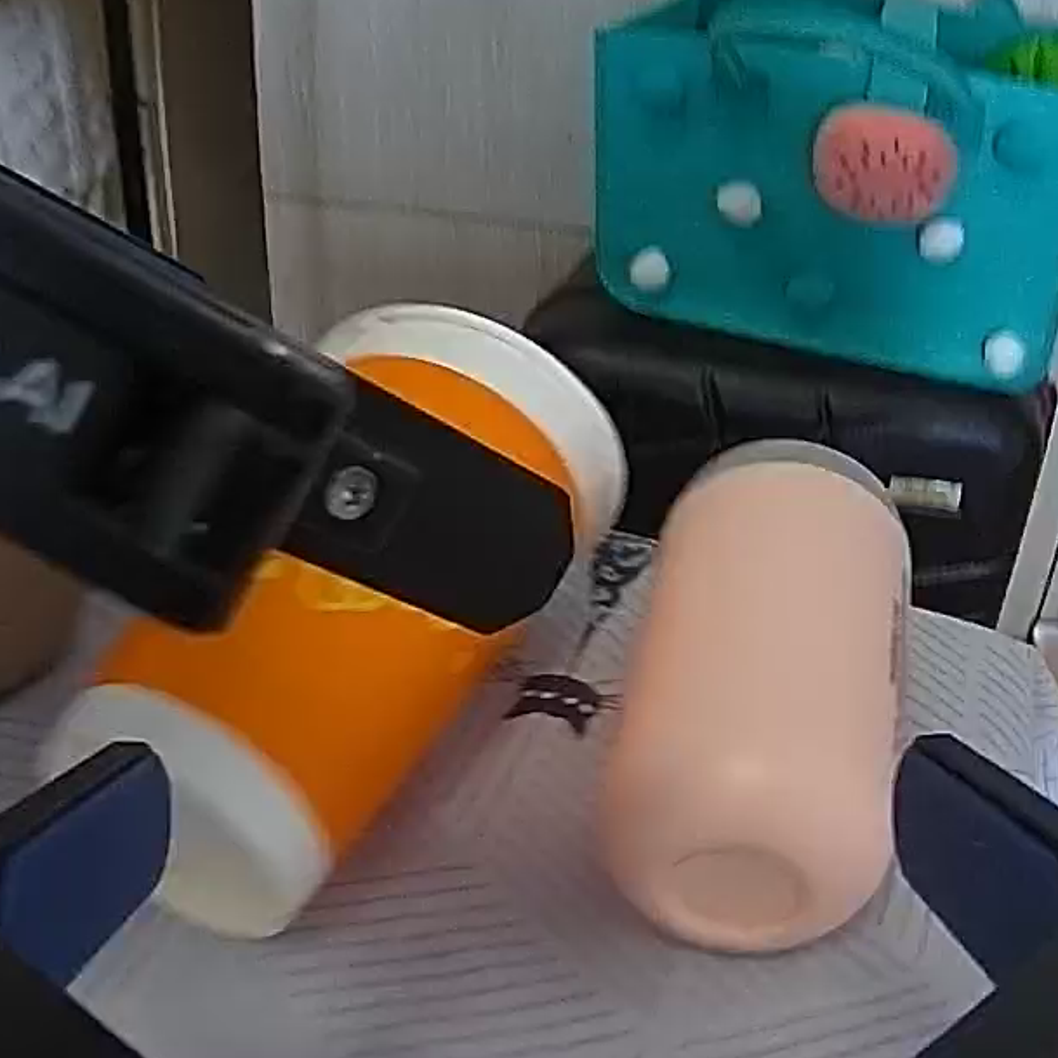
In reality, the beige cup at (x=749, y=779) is 5 cm wide.
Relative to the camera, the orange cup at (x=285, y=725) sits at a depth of 23 cm.
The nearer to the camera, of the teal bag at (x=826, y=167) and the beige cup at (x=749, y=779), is the beige cup.
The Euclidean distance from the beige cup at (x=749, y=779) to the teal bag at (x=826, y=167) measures 53 cm.
